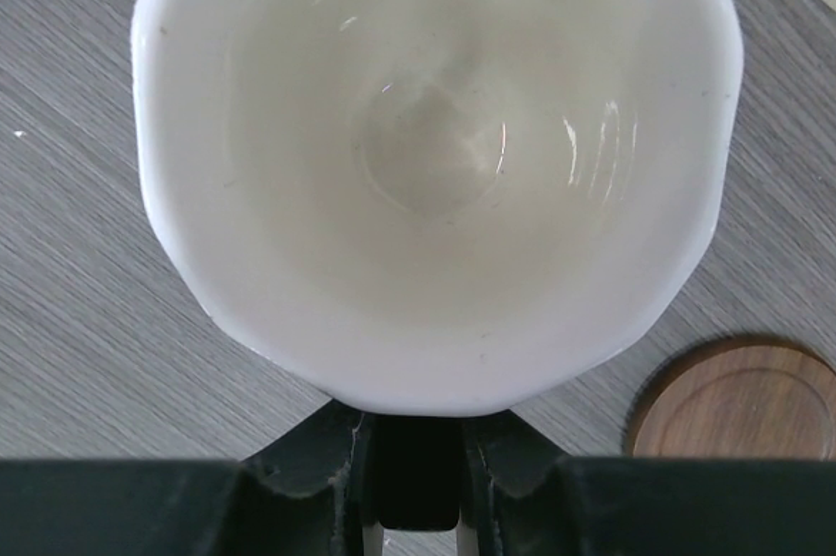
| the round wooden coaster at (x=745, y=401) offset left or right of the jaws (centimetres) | right by 12.4 |
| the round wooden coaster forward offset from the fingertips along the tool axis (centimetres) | 2.7 |
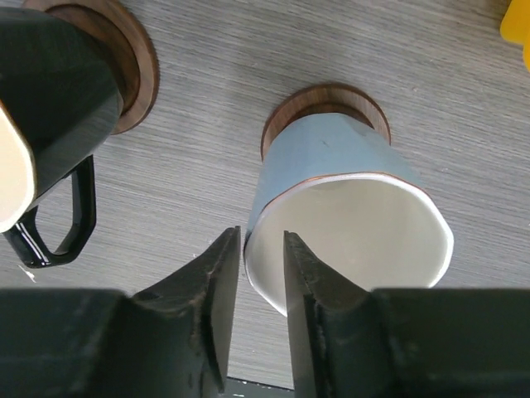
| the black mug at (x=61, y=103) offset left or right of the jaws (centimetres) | left by 8.3 |
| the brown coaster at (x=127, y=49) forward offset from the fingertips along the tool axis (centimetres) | 11.5 |
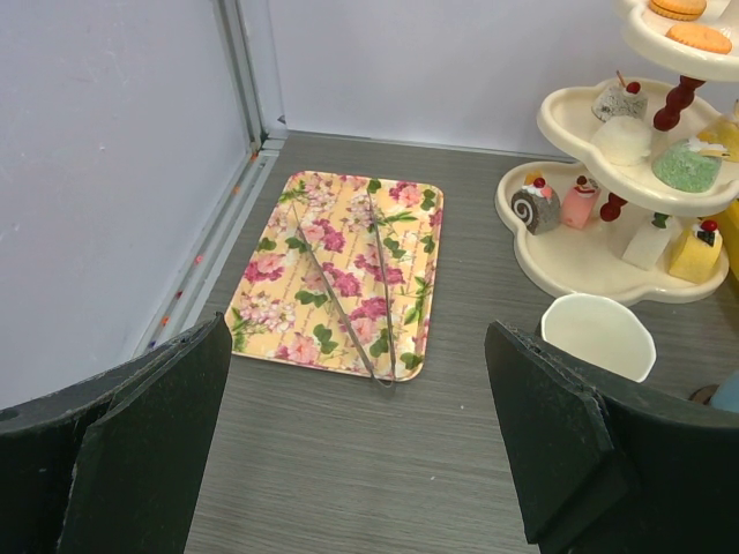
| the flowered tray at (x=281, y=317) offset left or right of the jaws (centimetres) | left by 9.1 |
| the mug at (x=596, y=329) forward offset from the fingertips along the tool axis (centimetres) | 12.3 |
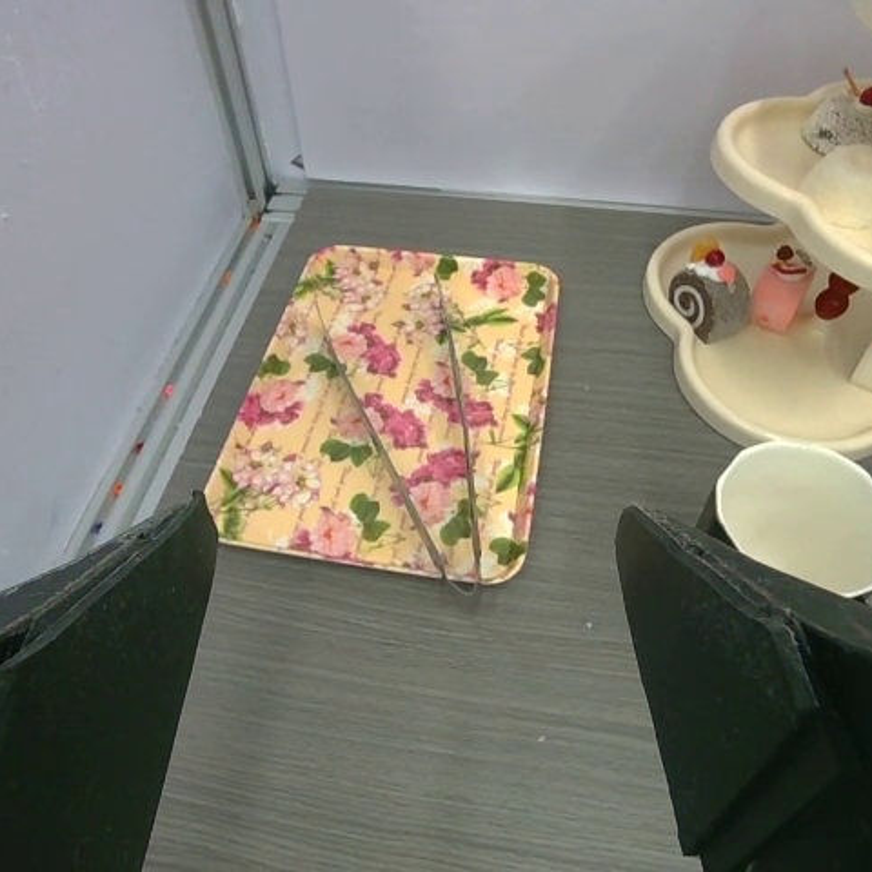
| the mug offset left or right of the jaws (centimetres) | right by 18.7 |
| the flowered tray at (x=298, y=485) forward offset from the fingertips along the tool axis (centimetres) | 20.3 |
